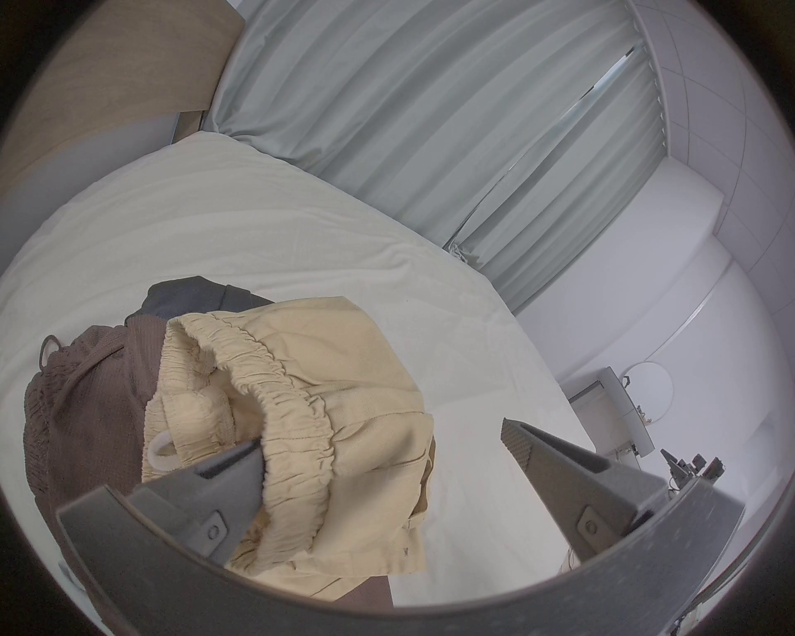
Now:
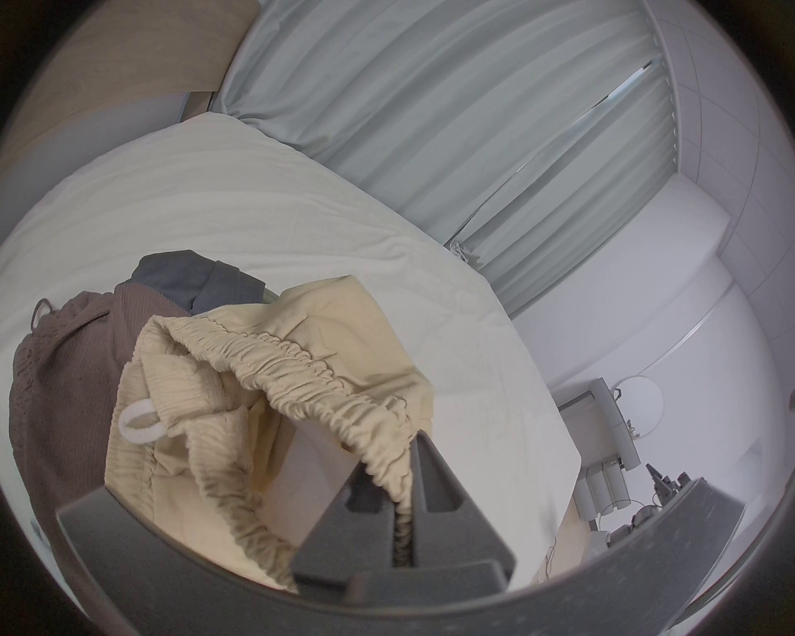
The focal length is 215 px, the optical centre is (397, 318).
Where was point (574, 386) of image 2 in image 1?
[582, 377]
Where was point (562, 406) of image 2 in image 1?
[572, 398]
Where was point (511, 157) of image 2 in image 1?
[503, 155]
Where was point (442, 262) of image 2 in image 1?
[443, 265]
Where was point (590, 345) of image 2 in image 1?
[595, 335]
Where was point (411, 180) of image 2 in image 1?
[406, 186]
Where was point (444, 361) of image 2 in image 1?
[455, 365]
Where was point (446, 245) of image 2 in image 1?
[445, 247]
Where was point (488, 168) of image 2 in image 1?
[481, 168]
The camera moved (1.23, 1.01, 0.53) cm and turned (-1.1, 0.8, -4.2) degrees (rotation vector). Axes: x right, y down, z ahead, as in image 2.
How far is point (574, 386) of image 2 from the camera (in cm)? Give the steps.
In image 1: (582, 377)
Lens distortion: too large to triangulate
Depth ≈ 182.2 cm
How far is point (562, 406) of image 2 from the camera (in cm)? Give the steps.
In image 1: (572, 398)
Lens distortion: too large to triangulate
Depth ≈ 188.6 cm
